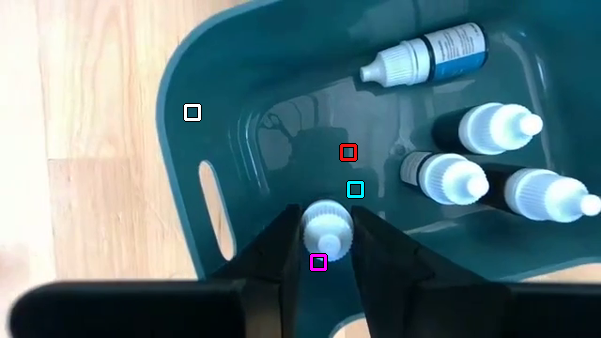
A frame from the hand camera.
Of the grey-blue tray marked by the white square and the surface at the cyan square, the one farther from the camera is the surface at the cyan square.
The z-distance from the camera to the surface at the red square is 137 mm.
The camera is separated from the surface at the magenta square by 126 mm.
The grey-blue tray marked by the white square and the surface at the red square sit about 71 mm from each other.
